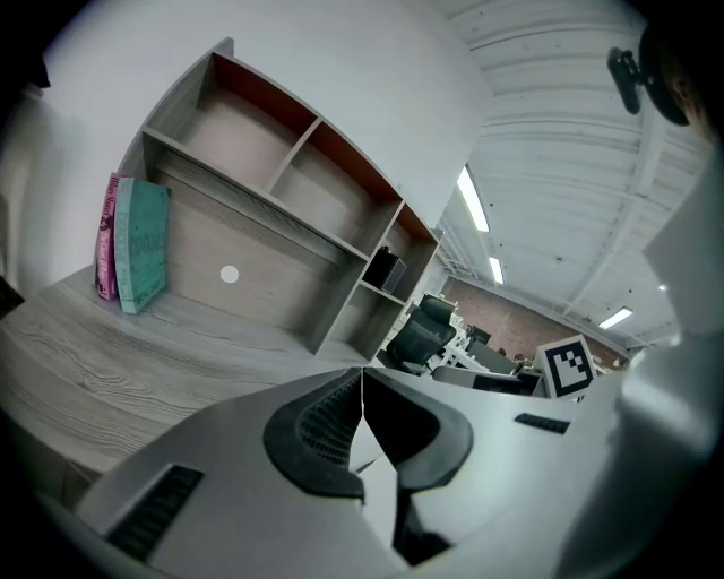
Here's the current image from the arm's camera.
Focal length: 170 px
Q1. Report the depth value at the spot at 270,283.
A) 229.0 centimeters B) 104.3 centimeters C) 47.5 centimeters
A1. C

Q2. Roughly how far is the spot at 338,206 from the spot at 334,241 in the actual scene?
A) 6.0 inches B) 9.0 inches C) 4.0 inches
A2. A

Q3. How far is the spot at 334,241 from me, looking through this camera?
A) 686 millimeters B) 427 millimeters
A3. B

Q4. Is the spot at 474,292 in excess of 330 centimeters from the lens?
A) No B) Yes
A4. B

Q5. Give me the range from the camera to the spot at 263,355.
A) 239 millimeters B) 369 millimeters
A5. B

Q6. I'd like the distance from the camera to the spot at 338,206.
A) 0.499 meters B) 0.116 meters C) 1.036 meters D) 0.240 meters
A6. A

